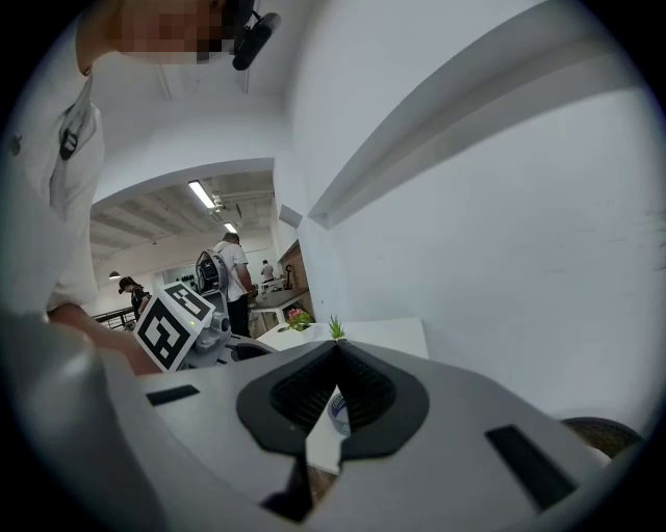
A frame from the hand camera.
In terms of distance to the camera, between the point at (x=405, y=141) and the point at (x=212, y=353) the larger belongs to the point at (x=405, y=141).
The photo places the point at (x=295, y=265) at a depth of 333 centimeters.
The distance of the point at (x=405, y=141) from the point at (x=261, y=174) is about 332 centimeters.
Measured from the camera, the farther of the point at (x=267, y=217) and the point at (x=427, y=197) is the point at (x=267, y=217).
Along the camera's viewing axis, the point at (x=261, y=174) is 285 centimeters out.
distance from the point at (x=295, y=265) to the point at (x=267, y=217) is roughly 277 centimeters
